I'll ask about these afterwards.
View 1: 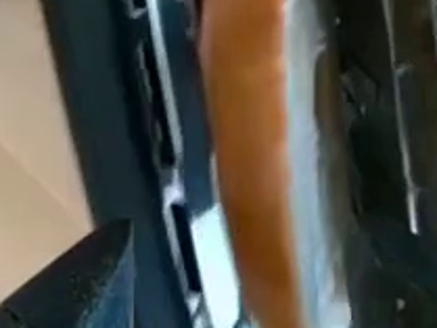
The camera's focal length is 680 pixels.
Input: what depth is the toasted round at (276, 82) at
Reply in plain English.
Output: 3.7 inches from the camera.
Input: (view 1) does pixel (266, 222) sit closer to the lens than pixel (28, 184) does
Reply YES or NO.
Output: YES
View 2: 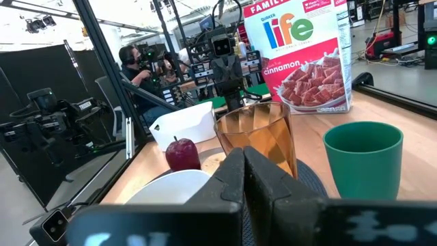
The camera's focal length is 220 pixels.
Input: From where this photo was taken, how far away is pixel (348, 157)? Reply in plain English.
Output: Close to 9.7 inches.
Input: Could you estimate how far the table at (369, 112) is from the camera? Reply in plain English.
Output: 20.4 inches, roughly.
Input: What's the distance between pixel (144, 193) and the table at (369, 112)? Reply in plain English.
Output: Approximately 20.5 inches.
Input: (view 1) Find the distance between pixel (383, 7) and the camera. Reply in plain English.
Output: Estimated at 4.1 inches.
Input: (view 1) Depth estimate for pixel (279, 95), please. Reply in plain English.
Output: The camera is 3.7 inches from pixel (279, 95).
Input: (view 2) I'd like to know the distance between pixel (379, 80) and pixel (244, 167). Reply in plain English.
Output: My estimate is 152.6 inches.
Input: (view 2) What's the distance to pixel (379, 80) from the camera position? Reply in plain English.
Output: Looks like 123.5 inches.
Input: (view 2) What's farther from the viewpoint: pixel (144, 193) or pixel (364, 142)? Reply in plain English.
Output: The more distant is pixel (144, 193).
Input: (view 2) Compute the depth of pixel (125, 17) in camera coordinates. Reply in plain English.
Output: It's about 180.3 inches away.
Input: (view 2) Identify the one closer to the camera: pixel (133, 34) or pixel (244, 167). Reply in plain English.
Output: That's pixel (244, 167).
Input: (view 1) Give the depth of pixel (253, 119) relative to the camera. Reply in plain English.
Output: Approximately 3.9 inches.
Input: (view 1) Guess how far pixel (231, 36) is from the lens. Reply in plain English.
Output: Somewhere near 3.8 inches.
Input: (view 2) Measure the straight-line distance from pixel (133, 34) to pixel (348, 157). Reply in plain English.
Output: It's about 204.5 inches.
